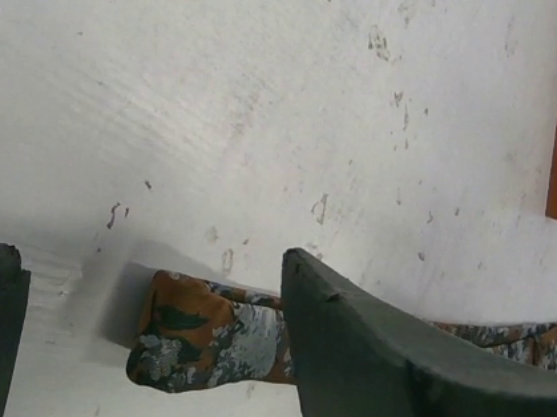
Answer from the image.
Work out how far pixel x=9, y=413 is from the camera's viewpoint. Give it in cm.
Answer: Roughly 16.9cm.
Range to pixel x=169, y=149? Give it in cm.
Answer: Roughly 19.0cm.
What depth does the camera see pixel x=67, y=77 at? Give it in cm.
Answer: Roughly 15.3cm.
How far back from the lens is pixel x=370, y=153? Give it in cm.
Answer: Roughly 29.2cm.
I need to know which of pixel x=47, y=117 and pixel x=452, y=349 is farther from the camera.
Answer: Pixel x=47, y=117.
